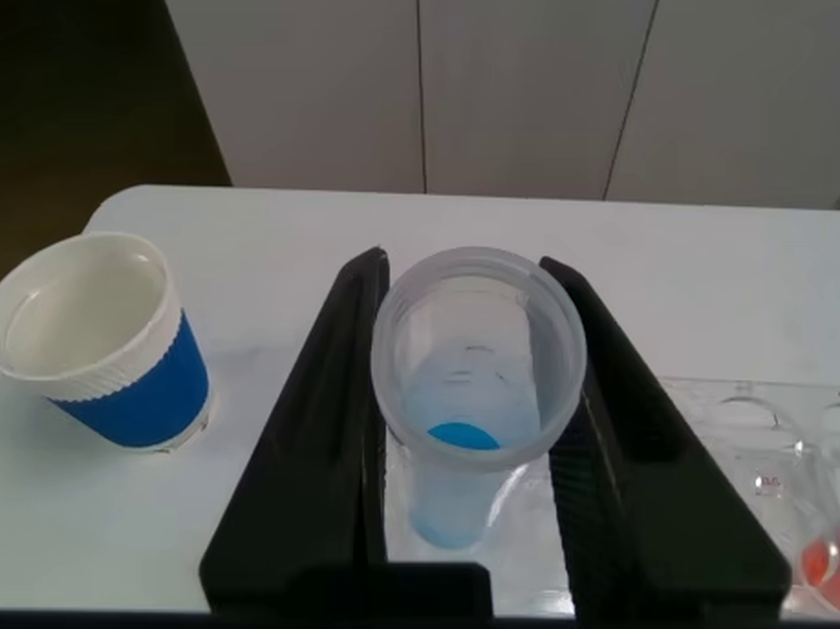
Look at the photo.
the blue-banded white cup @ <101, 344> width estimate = 10.4 centimeters
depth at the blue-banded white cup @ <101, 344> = 24.9 centimeters
